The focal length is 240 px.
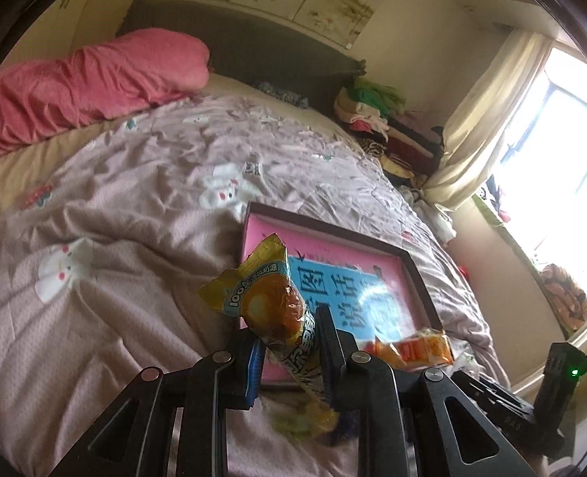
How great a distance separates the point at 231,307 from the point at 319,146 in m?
0.818

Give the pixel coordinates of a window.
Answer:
(552, 146)

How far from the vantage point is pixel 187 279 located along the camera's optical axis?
21.8 centimetres

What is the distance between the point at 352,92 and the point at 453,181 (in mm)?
1051

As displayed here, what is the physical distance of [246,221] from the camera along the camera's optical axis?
0.927ft

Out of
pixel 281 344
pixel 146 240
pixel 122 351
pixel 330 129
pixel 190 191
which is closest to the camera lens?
pixel 281 344

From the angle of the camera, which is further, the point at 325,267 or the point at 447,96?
the point at 447,96

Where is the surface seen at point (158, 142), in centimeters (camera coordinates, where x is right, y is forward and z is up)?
(-25.9, 38.4, 18.7)

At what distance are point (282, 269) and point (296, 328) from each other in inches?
0.90

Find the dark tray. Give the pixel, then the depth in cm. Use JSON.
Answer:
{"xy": [416, 271], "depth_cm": 38.3}

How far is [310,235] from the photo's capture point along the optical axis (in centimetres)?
35.8

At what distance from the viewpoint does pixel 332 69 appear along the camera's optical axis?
5.351ft

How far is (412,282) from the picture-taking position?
38.0 cm

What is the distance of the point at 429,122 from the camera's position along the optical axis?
188.5 cm

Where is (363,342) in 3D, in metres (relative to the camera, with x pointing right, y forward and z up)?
(0.083, 0.257, -0.123)

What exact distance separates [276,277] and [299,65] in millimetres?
2042

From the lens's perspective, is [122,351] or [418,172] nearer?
[122,351]

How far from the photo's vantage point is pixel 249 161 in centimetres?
45.2

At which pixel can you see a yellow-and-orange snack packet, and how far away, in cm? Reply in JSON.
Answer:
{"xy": [268, 298], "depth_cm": 8.6}

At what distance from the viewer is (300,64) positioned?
1.563 meters
